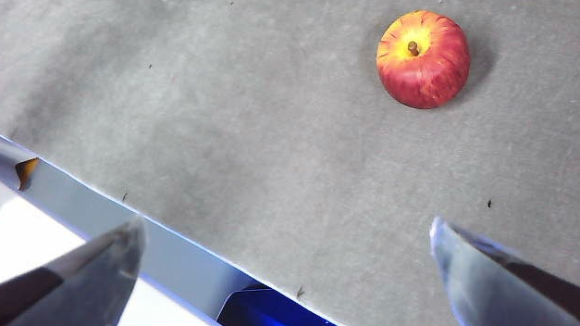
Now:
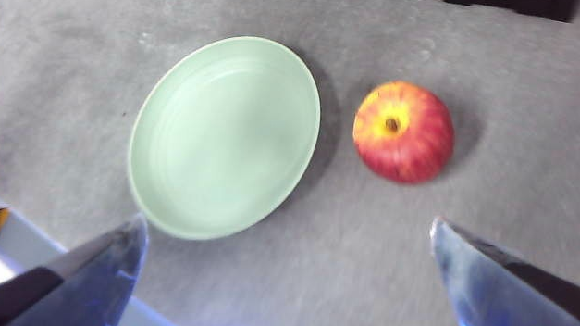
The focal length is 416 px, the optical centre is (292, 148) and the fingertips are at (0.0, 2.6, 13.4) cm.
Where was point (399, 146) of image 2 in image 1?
[421, 64]
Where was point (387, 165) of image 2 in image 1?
[409, 82]
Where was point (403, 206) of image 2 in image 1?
[421, 130]
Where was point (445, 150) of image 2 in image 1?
[463, 69]
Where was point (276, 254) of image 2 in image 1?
[302, 180]
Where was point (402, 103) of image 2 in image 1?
[423, 27]
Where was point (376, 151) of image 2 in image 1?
[400, 70]
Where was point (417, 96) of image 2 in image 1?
[437, 21]
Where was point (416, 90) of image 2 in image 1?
[436, 16]
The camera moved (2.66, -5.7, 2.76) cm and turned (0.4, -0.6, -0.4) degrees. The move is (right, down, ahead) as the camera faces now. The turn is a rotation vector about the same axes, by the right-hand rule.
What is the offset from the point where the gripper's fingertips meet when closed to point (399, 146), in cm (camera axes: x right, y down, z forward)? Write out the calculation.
Same point in image 1: (421, 64)
Lens distortion: small
Without the rotation = (421, 64) rotated by (-0.4, 0.6, 0.4) degrees = (426, 68)
Shift in y = 68 − 146 = -78 px
Pixels from centre = 68 − 148 = -80 px
Depth = (focal length × move down − pixels from centre × move ahead) ÷ shift = (416 × (-5.7) − (-80) × 2.76) ÷ (-78) = (-2371.2 − (-220.8)) ÷ (-78) = -2150.4 ÷ (-78) = 27.6 cm
Right of the camera = (x − centre x) × depth ÷ focal length = (399 − 292) × 27.6 ÷ 416 = 7.1 cm
Down from the camera = (y − centre y) × depth ÷ focal length = (146 − 148) × 27.6 ÷ 416 = -0.1 cm
From the fingertips = (right, down, depth) − fingertips = (7.1, -0.1, 27.6) − (0.0, 2.6, 13.4) = (7.1, -2.7, 14.2) cm
Is that point where the fingertips would close? no
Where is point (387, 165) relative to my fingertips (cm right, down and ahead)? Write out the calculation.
Same point in image 1: (409, 82)
Lens distortion: small
Without the rotation = (409, 82) rotated by (-0.4, 0.6, 0.4) degrees = (414, 86)
Shift in y = 86 − 165 = -79 px
Pixels from centre = 86 − 148 = -62 px
Depth = (focal length × move down − pixels from centre × move ahead) ÷ shift = (416 × (-5.7) − (-62) × 2.76) ÷ (-79) = (-2371.2 − (-171.12)) ÷ (-79) = -2200.08 ÷ (-79) = 27.8 cm
Right of the camera = (x − centre x) × depth ÷ focal length = (387 − 292) × 27.8 ÷ 416 = 6.3 cm
Down from the camera = (y − centre y) × depth ÷ focal length = (165 − 148) × 27.8 ÷ 416 = 1.1 cm
From the fingertips = (right, down, depth) − fingertips = (6.3, 1.1, 27.8) − (0.0, 2.6, 13.4) = (6.3, -1.5, 14.4) cm
Is that point where the fingertips would close? no
